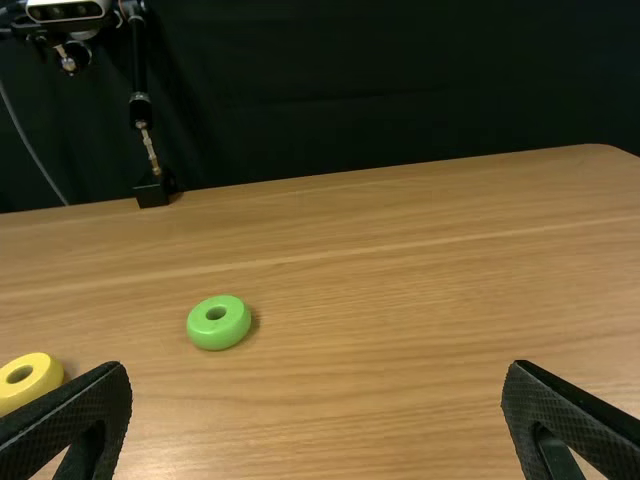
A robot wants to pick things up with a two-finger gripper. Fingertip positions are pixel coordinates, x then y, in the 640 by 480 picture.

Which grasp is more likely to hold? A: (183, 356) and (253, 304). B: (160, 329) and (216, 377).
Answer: A

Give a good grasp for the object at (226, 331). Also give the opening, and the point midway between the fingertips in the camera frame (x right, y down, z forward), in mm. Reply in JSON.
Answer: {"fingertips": [[177, 343], [262, 312]], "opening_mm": 75, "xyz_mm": [-79, 74, 332]}

